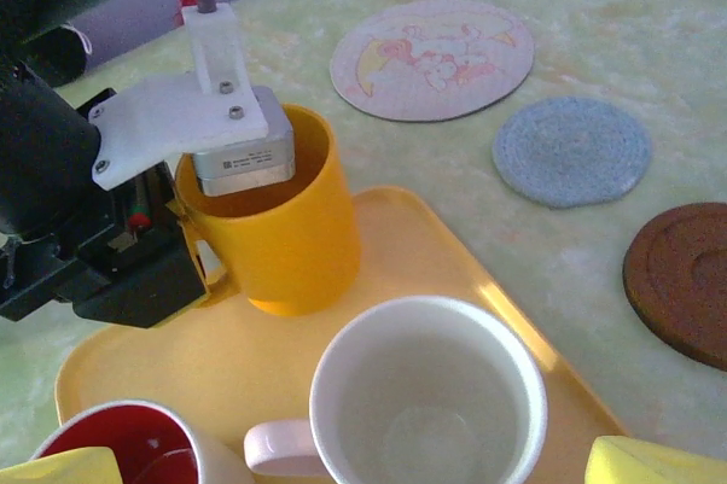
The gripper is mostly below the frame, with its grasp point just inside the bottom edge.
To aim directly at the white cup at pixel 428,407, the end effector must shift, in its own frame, down.
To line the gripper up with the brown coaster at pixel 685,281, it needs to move 19.5 centimetres to the right.
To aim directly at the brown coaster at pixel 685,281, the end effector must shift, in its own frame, down.
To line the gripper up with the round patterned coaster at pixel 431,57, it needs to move 7.7 centimetres to the right.
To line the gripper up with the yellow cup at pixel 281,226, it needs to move 3.0 centimetres to the left.
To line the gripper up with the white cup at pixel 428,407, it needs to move 4.4 centimetres to the right.
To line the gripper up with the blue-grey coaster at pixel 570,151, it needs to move 16.1 centimetres to the right.
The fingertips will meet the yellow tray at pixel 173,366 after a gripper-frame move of 11.2 centimetres to the left, 10.4 centimetres down and 18.1 centimetres forward.
